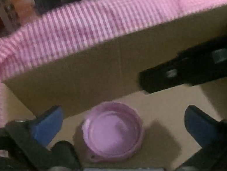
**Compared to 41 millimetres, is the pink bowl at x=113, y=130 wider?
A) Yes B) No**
A)

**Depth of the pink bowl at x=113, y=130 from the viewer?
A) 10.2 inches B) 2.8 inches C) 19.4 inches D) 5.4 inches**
A)

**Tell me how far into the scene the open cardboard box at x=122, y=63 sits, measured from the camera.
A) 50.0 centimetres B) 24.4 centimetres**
B)

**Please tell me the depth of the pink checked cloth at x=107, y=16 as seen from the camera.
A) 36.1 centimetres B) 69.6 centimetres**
A)

